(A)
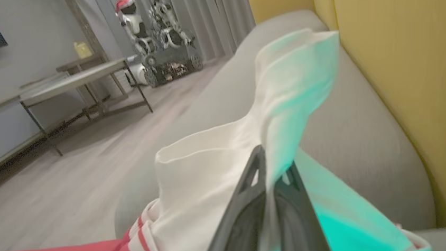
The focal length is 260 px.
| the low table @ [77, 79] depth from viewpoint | 1.94 m. |
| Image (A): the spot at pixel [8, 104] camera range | 2.18 m. |
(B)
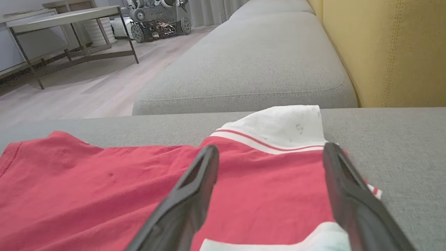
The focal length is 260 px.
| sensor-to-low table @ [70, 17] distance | 1.98 m. |
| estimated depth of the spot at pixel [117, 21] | 3.50 m. |
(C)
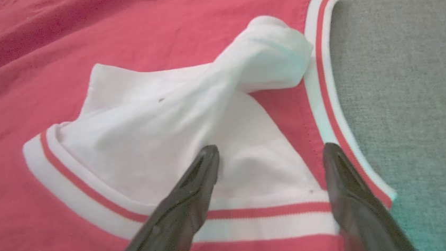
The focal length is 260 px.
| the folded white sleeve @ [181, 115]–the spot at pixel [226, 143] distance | 0.02 m. |
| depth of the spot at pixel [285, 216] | 0.10 m. |
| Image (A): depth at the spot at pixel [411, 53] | 0.36 m. |
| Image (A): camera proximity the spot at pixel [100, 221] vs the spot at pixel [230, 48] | The spot at pixel [100, 221]. |
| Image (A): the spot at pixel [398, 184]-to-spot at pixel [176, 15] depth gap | 3.19 m. |
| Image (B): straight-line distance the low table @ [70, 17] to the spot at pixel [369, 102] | 2.10 m. |
